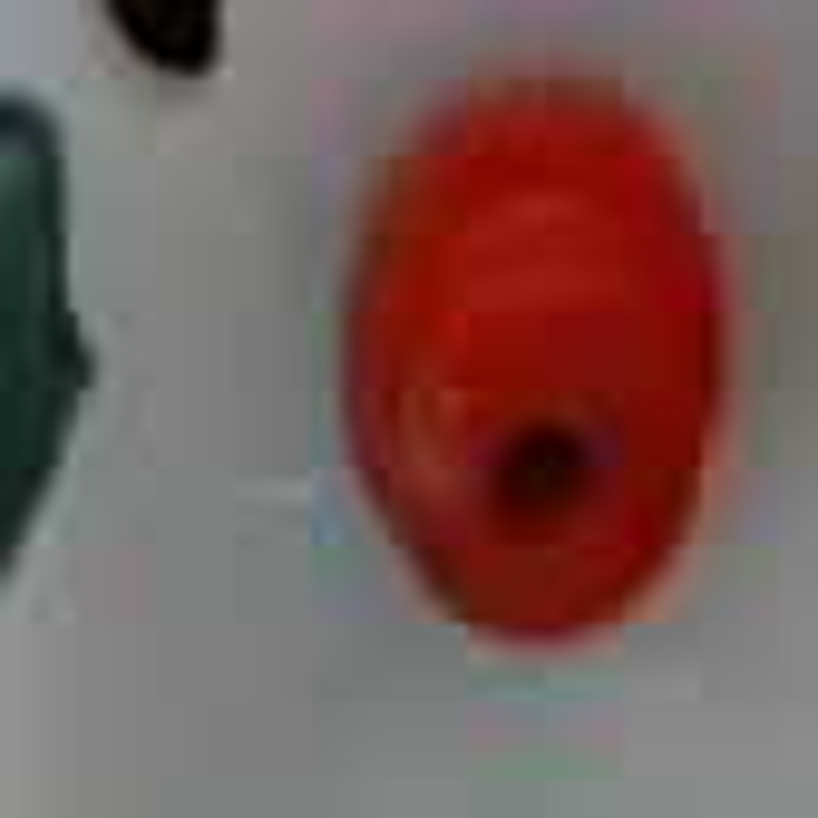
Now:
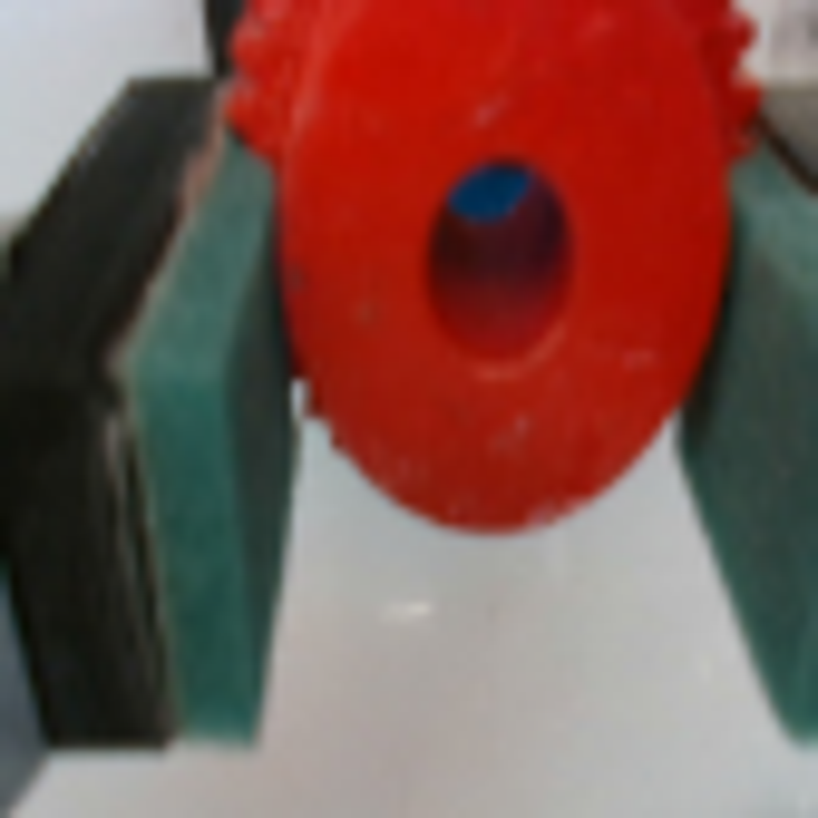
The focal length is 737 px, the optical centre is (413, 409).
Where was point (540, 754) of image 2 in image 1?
out of view
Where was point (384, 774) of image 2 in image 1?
out of view
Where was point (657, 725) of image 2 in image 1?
out of view
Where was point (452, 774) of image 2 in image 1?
out of view
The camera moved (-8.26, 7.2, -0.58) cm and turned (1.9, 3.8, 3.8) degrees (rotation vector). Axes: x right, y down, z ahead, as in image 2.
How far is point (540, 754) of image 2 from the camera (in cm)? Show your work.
Match in image 1: out of view, so can't triangulate
Depth ≈ 34.5 cm
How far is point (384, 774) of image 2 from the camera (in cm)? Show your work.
Match in image 1: out of view, so can't triangulate
Depth ≈ 34.6 cm
